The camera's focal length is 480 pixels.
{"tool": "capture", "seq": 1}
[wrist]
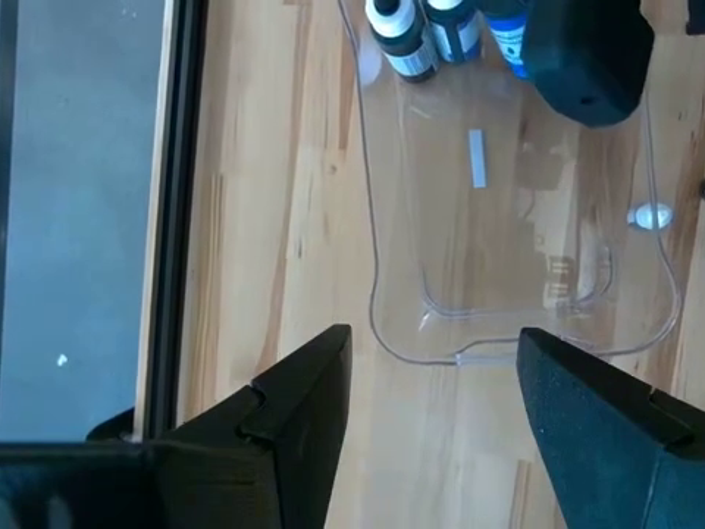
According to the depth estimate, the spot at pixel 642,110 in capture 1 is 32.2cm from the camera.
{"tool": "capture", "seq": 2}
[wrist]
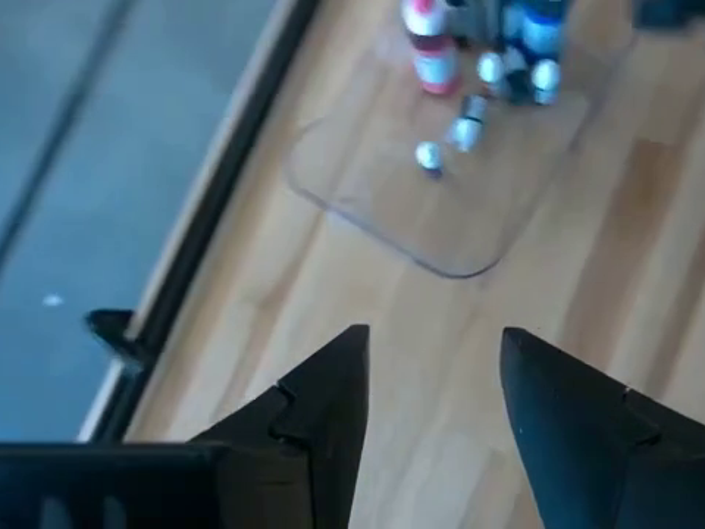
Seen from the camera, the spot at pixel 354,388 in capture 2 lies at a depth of 8.2cm.
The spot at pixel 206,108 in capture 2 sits 155.2cm from the camera.
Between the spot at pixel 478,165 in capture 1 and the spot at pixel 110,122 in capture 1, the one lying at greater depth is the spot at pixel 110,122 in capture 1.
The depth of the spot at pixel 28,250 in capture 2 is 165.3cm.
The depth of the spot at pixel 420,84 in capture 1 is 37.4cm.
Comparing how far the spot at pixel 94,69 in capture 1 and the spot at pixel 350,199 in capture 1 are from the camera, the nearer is the spot at pixel 350,199 in capture 1.
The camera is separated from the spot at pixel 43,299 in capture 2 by 160.6cm.
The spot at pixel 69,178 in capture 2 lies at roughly 166.0cm from the camera.
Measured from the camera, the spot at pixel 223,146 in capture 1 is 43.1cm away.
